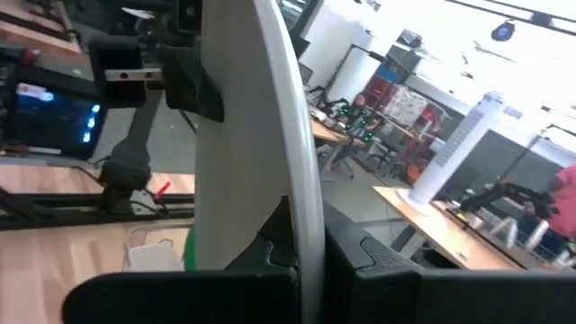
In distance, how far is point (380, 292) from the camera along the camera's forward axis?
0.152 ft

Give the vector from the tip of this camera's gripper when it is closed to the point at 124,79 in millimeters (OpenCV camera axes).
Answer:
(-154, -89, 149)

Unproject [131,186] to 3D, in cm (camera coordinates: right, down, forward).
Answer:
(-30.9, 5.4, 58.2)

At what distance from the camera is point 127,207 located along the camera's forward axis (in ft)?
2.04

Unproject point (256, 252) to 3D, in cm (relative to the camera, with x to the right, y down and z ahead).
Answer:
(-0.7, 2.1, 6.6)

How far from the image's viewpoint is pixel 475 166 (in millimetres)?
2862

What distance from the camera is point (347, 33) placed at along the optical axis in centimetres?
439.6

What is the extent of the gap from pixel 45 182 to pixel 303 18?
14.523 feet

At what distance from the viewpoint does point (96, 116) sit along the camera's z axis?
188.0cm

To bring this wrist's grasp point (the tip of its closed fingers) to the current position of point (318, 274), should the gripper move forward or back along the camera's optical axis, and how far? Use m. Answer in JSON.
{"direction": "back", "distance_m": 0.038}

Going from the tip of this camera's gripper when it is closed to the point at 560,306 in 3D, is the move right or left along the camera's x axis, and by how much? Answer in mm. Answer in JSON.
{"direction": "right", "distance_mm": 24}

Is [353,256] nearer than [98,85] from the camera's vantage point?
Yes

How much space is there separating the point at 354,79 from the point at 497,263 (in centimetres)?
302.8

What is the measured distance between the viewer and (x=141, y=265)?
15.52 inches

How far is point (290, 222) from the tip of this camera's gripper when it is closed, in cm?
2.9

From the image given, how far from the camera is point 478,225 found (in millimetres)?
2282

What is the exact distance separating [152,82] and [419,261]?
237.4 cm

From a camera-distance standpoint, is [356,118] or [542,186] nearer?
[542,186]

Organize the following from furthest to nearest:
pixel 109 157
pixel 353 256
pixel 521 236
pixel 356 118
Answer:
pixel 356 118 > pixel 521 236 > pixel 109 157 > pixel 353 256

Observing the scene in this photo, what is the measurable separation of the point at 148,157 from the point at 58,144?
1736mm

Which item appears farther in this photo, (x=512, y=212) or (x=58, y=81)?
(x=512, y=212)

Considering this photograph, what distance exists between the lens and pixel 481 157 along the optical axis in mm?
2843

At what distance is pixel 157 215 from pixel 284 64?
0.68 meters

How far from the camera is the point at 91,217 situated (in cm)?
57.3

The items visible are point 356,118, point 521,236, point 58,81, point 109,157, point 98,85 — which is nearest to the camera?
point 98,85

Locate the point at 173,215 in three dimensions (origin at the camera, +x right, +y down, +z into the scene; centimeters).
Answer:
(-27.2, 13.4, 70.1)

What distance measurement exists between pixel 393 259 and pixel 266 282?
0.04 metres
